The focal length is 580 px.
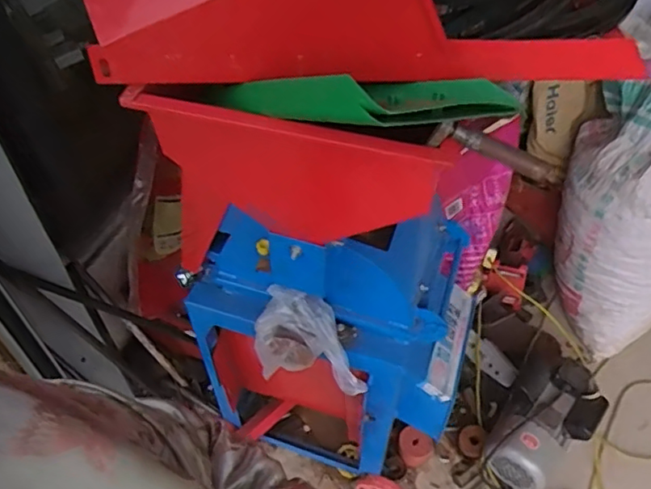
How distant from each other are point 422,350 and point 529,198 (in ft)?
3.053

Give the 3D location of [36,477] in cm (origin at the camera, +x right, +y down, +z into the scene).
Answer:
(-11.2, 9.0, 22.6)

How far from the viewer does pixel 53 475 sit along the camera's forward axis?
0.230 m

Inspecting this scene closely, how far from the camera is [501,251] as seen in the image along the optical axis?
1.687 meters

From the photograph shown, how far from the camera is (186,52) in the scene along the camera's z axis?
1.991 ft

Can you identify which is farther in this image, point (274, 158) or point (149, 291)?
point (149, 291)

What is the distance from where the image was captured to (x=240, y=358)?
1.299 meters

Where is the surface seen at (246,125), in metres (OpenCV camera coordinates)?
(-0.081, -0.122, 0.594)

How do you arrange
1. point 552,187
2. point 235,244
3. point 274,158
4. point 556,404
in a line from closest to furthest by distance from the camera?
point 274,158 < point 235,244 < point 556,404 < point 552,187

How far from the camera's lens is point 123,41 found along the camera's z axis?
613 millimetres

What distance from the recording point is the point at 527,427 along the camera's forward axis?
1329mm

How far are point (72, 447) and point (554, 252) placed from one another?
5.305 feet

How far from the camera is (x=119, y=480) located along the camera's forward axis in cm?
25.0

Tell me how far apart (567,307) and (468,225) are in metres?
0.475

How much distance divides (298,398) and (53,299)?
1.997ft

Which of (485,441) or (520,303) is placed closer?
(485,441)

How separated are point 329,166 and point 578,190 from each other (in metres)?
1.013

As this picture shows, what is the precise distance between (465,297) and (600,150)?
52.9 centimetres

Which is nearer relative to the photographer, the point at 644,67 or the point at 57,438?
the point at 57,438

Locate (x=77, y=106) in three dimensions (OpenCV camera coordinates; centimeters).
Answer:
(-51.5, -28.7, 119.5)

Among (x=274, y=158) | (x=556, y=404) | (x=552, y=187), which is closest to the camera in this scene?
(x=274, y=158)

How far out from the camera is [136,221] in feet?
4.365

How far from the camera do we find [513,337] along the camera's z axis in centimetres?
151.5
